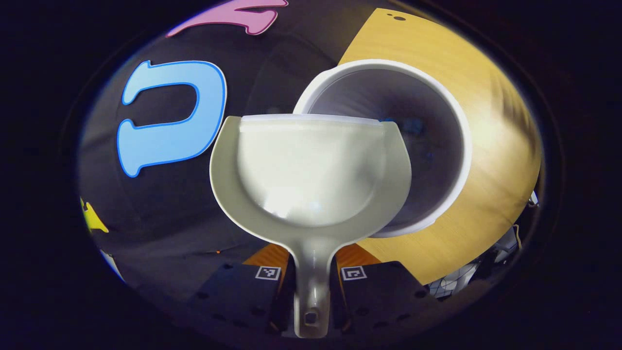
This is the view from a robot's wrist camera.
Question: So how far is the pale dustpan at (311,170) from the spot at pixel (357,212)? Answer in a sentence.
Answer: In the real scene, the pale dustpan at (311,170) and the spot at pixel (357,212) are separated by 2.6 inches, point to point.

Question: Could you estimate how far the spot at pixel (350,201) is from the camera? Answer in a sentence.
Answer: The depth of the spot at pixel (350,201) is 5.8 inches.

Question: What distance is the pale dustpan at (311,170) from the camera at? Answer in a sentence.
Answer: In this image, the depth of the pale dustpan at (311,170) is roughly 5.7 inches.

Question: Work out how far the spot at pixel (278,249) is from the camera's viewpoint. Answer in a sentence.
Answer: The range from the camera to the spot at pixel (278,249) is 4.1 inches.

